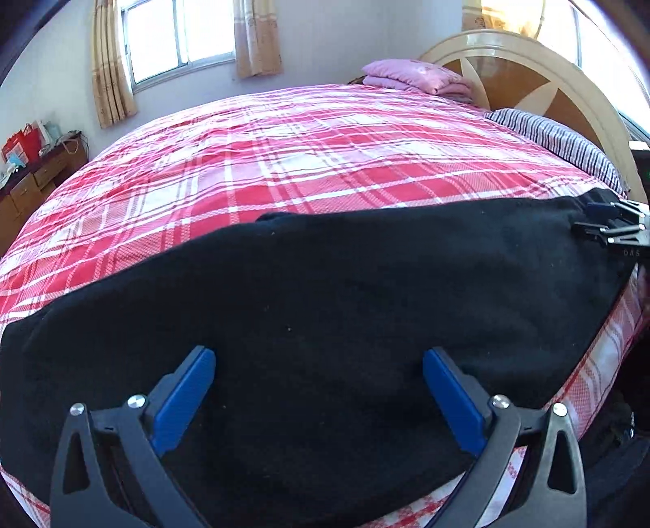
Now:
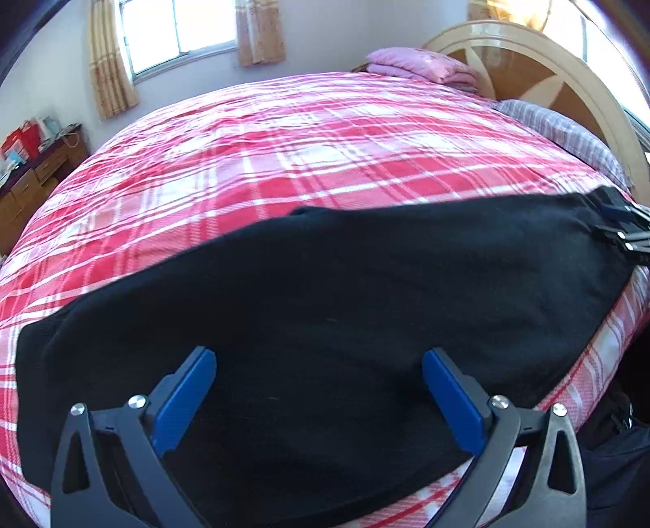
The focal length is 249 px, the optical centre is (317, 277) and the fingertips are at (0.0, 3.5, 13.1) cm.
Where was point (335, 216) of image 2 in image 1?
[305, 221]
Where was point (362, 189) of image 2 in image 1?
[340, 196]
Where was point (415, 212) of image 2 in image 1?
[390, 216]
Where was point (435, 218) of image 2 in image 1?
[412, 221]
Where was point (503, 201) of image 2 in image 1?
[488, 205]
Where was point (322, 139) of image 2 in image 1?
[306, 148]
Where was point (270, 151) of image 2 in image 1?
[252, 160]
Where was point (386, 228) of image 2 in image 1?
[357, 231]
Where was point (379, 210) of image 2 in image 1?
[353, 215]
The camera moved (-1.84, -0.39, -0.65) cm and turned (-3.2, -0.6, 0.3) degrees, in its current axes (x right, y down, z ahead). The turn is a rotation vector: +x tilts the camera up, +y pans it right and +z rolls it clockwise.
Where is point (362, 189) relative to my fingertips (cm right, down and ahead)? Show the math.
In image 1: (340, 196)
Lens distortion: too large to triangulate
Depth by eye ≈ 20.3 cm
Right of the camera ≈ 3.9 cm
Down from the camera ≈ -7.5 cm
Offset = (right, down, depth) − fingertips = (3.9, -7.5, 20.3) − (0.0, 3.5, 13.1) = (3.9, -11.0, 7.2) cm
Would closing now pinch that exact spot? no
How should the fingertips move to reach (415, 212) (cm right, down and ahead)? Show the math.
In image 1: (390, 216)
Lens distortion: too large to triangulate
Depth by eye ≈ 15.1 cm
Right of the camera ≈ 6.5 cm
Down from the camera ≈ -4.3 cm
Offset = (right, down, depth) − fingertips = (6.5, -4.3, 15.1) − (0.0, 3.5, 13.1) = (6.5, -7.8, 2.0) cm
Would closing now pinch that exact spot? no
